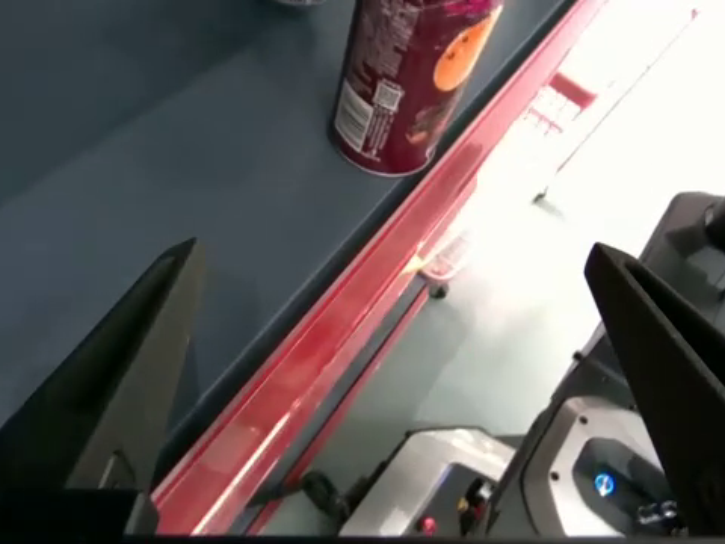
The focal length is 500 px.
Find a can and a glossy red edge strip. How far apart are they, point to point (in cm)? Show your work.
Can: at (417, 38), depth ≈ 22.3 cm
Glossy red edge strip: at (206, 490), depth ≈ 20.8 cm
Gap in the image plane ≈ 21.8 cm
Depth gap = 22.3 - 20.8 = 1.5 cm
Distance = √(gap in the image plane² + depth gap²) = √(21.8² + 1.5²) = 21.9 cm
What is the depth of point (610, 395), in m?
0.466
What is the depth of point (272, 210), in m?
0.264
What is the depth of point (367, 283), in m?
0.271
